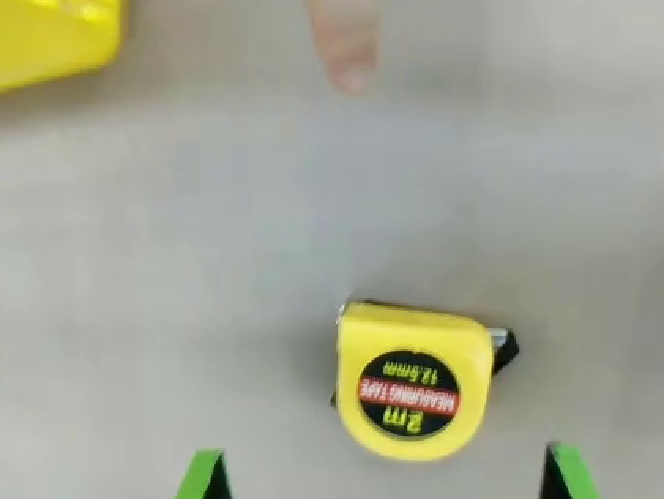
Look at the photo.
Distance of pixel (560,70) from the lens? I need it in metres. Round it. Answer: The depth is 0.20 metres.
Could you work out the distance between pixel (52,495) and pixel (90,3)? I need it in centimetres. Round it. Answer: Around 27 centimetres, point to point.
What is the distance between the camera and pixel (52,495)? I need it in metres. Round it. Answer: 0.29 metres, roughly.
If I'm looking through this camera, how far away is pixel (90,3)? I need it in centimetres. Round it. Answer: 19 centimetres or so.
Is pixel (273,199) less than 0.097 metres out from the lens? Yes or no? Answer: No.
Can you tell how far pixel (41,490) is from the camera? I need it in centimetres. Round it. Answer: Depth: 29 centimetres.
